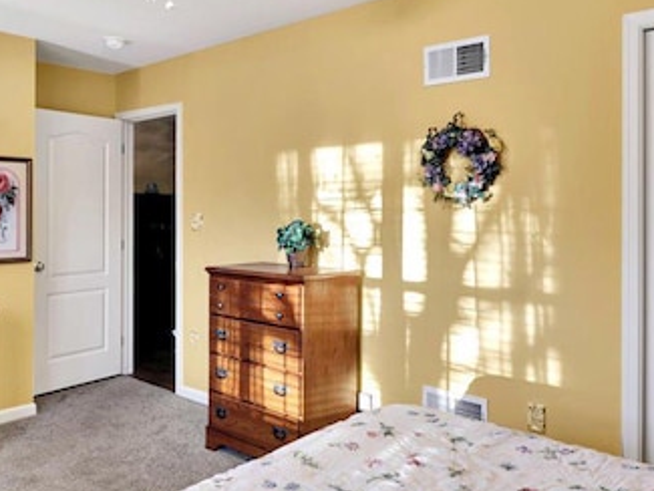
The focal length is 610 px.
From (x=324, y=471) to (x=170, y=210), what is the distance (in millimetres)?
4891

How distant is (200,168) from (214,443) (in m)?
1.92

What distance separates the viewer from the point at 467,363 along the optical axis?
301 centimetres

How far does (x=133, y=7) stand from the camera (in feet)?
11.1

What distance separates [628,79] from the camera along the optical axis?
250 cm

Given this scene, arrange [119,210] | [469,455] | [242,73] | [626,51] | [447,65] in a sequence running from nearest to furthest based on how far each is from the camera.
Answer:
[469,455]
[626,51]
[447,65]
[242,73]
[119,210]

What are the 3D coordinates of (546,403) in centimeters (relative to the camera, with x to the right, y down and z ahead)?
(98, 71, 275)

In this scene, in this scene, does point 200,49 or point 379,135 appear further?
point 200,49

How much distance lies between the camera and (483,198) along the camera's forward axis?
9.54ft

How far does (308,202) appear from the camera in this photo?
370 centimetres

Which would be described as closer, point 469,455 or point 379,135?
point 469,455

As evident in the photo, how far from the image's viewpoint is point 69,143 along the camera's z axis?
453 centimetres

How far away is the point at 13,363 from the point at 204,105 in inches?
84.7

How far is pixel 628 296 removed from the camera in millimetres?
2514

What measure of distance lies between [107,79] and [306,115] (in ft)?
7.07

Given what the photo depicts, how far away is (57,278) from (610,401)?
3761 mm

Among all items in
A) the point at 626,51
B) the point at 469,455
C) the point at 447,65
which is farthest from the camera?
the point at 447,65

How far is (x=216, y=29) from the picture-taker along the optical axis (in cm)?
382

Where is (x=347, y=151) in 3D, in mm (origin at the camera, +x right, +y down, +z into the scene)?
(112, -539, 3478)

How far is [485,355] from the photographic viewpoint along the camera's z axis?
2.95 meters

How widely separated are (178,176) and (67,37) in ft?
3.87

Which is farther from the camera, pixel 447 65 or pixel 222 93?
pixel 222 93

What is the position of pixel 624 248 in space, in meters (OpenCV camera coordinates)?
(1.23, 0.01, 2.52)
